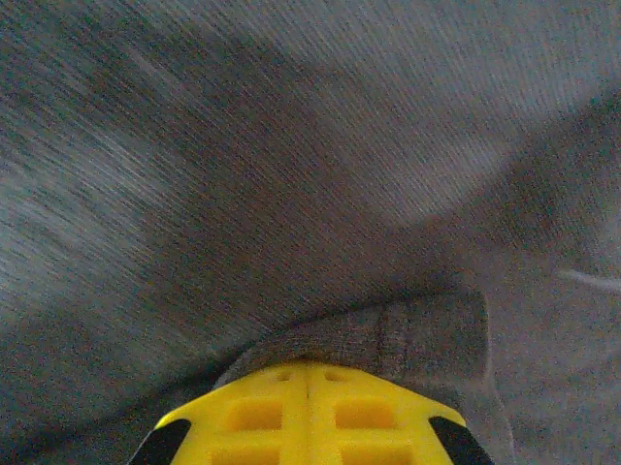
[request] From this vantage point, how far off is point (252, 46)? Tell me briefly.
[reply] Looking through the camera, point (252, 46) is about 2.7 in away.
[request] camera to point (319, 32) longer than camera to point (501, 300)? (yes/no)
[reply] No
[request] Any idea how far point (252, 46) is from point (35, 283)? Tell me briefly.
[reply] Between point (252, 46) and point (35, 283), the distance is 2.4 in.
